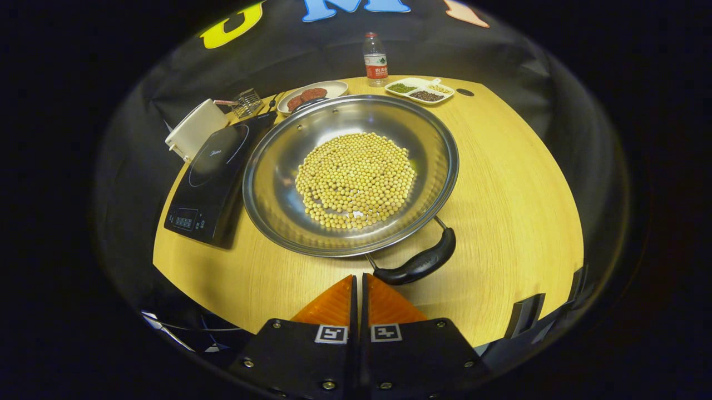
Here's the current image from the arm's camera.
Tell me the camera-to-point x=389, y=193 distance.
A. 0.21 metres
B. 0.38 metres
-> A
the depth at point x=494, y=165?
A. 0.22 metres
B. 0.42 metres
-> A
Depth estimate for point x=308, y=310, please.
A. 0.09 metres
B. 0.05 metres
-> A
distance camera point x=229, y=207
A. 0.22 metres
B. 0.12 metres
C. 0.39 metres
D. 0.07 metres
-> A
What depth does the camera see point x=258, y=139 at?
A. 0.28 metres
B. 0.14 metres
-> A
